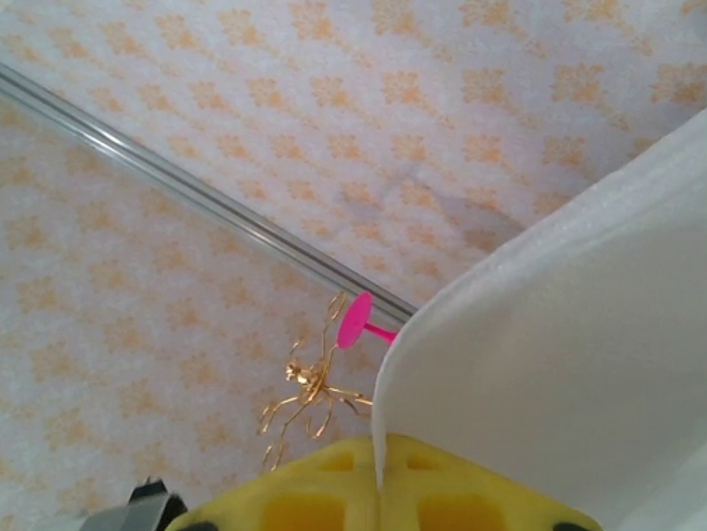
Input: Of pixel [322, 76] and pixel [682, 27], which is a longer way from the camera?
a. pixel [322, 76] b. pixel [682, 27]
Output: a.
Input: what is distance of pixel [529, 121] to the camera
a. 59.2 centimetres b. 264.9 centimetres c. 560.5 centimetres d. 125.2 centimetres
Output: a.
Input: Compute the depth of pixel [240, 174] in camera coordinates.
a. 86.8 centimetres b. 57.4 centimetres c. 131.2 centimetres
Output: a.
Input: is pixel [345, 122] closer than 90 centimetres to the camera
a. Yes b. No
Output: a.
Input: Find the distance between pixel [690, 101] and pixel [703, 20].
a. 0.9 centimetres b. 8.6 centimetres c. 1.8 centimetres d. 4.0 centimetres
Output: b.
Input: Give me the range from the camera to pixel [690, 101].
a. 50.3 centimetres b. 25.3 centimetres c. 6.4 centimetres d. 12.7 centimetres
Output: a.
Input: What is the true 3D distance from pixel [529, 121] to pixel [682, 27]?
a. 17.4 centimetres b. 4.2 centimetres c. 35.2 centimetres d. 8.6 centimetres
Output: a.
Input: How far away does pixel [703, 20] sit from the point where this was shot?
a. 21.4 centimetres b. 43.9 centimetres
Output: b.
